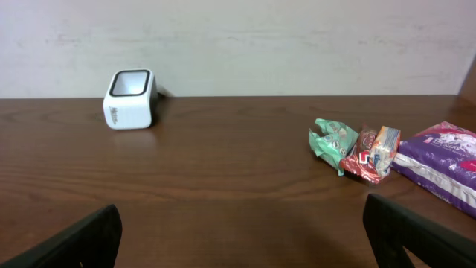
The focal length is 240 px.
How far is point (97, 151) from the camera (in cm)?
41.6
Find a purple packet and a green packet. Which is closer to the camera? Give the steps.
Purple packet: pixel (435, 157), depth: about 30.9 cm
Green packet: pixel (331, 146), depth: about 35.6 cm
Compare the depths: 30.9 < 35.6
Closer to the camera: purple packet
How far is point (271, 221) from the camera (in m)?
0.290
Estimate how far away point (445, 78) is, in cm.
57.9
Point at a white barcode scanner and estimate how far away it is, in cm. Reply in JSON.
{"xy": [131, 99], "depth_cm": 44.9}
